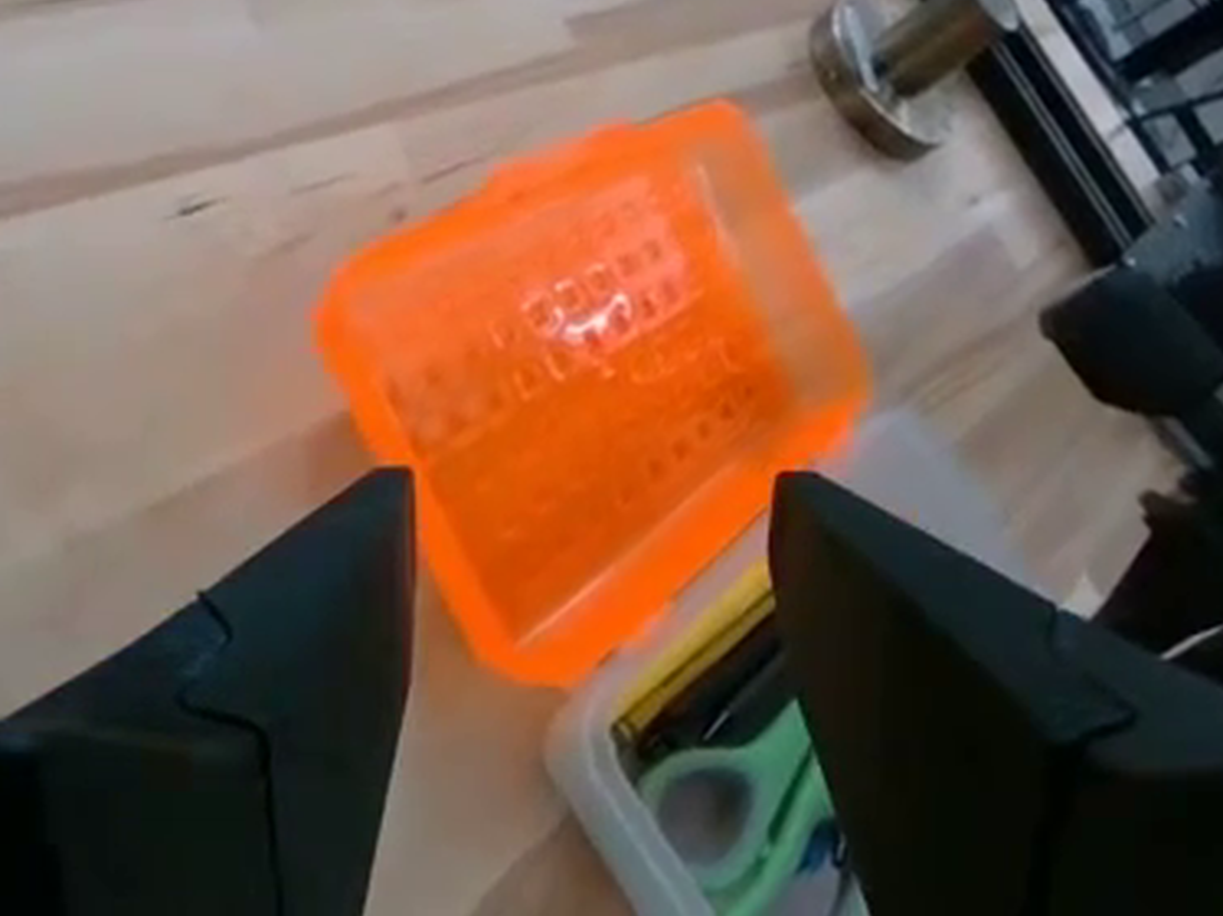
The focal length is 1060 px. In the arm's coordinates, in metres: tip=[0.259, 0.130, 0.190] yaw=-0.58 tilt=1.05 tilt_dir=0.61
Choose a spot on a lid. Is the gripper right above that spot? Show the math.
Lid: at (590, 351)
Spot straight below the gripper: (113, 808)
Error right in the image ≈ 0.131 m
Error up in the image ≈ 0.161 m
Image right, in the arm's axes = (cos(yaw), sin(yaw)) = (cos(-0.58), sin(-0.58)) = (0.836, -0.548)
Image up, in the arm's axes = (-sin(yaw), cos(yaw)) = (0.548, 0.836)
Move = error right × image right + error up × image up = 0.131 × (0.836, -0.548) + 0.161 × (0.548, 0.836) = (0.198, 0.063) m
Goal = tip + move = (0.259, 0.130) + (0.198, 0.063) = (0.457, 0.193) m
Distance to move = √(0.198² + 0.063²) = 0.208 m
Lined up (within 0.02 m)? 0.208 ≥ 0.02, so no
